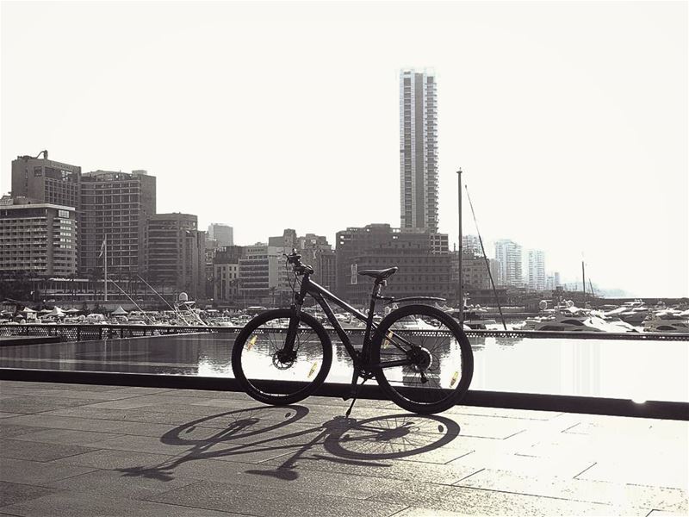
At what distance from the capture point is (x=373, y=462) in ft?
13.1

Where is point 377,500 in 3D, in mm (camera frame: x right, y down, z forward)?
(138, 1004, 3230)

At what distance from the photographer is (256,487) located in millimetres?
3463

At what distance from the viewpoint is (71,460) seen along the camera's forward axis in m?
4.09

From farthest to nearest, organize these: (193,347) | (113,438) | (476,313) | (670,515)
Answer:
(476,313)
(193,347)
(113,438)
(670,515)

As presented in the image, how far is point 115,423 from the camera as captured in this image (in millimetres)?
5309

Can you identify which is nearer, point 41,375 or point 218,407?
point 218,407

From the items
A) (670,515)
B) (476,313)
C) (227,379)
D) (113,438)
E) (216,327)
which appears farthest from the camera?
(476,313)

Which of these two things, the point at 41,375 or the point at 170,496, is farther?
the point at 41,375

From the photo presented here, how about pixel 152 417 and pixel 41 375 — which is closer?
pixel 152 417

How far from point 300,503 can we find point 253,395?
9.26 ft

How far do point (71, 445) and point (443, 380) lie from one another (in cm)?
249

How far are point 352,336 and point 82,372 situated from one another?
3.32 m

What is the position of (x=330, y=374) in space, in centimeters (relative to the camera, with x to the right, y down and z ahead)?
(-13, 106, 710)

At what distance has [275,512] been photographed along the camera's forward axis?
10.0 feet

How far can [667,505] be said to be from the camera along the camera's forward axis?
10.1ft

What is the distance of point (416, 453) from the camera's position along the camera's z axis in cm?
420

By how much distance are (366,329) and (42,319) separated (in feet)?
187

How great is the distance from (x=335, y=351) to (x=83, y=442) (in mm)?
2501

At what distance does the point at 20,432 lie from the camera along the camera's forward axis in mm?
4969

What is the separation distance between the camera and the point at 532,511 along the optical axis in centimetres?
302

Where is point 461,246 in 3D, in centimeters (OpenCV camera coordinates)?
(434, -46, 2891)

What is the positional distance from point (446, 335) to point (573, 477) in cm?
200
